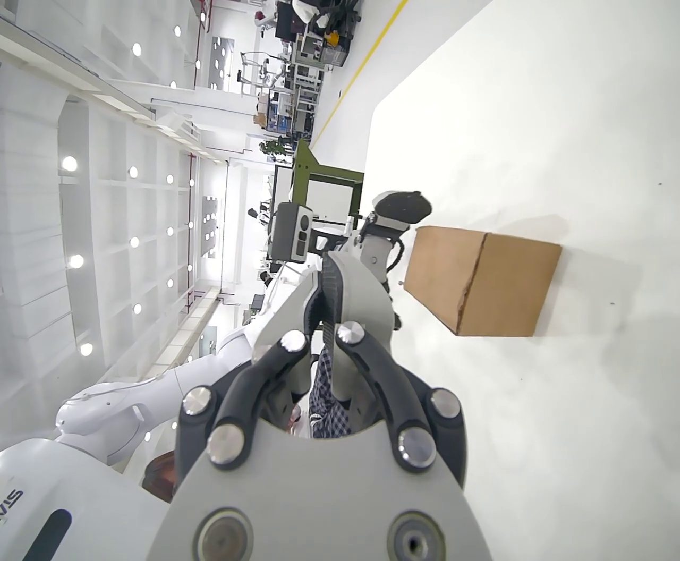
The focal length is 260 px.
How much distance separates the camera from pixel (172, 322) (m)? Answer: 5.577 m
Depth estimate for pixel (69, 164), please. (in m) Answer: 3.264 m
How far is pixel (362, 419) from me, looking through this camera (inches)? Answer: 3.2 in
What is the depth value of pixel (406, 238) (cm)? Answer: 43.4 cm
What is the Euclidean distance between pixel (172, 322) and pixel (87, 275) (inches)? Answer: 90.9 in
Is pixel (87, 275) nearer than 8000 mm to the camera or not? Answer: yes
